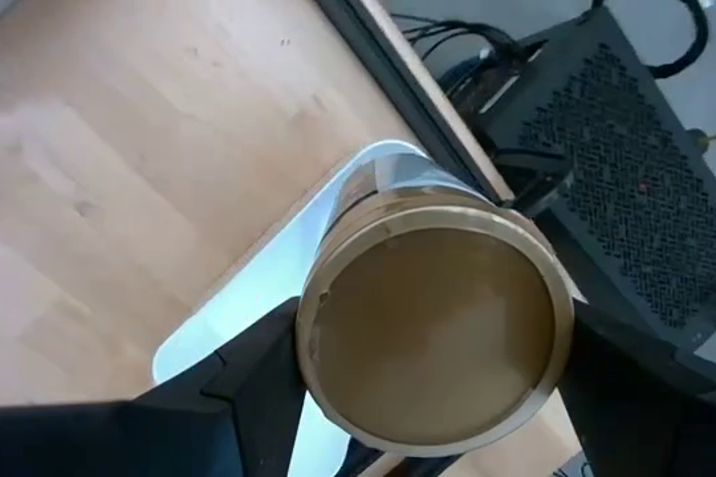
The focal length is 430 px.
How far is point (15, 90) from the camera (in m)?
0.252
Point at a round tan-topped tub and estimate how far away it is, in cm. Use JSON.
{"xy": [430, 325], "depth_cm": 8.8}
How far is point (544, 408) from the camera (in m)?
0.389
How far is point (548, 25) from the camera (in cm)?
111.0
